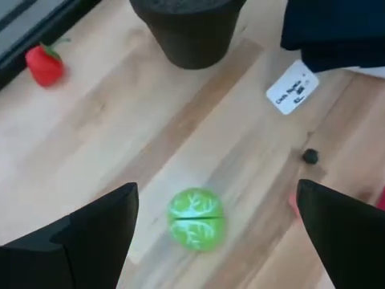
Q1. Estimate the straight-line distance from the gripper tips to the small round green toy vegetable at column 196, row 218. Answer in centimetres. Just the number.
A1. 11.2

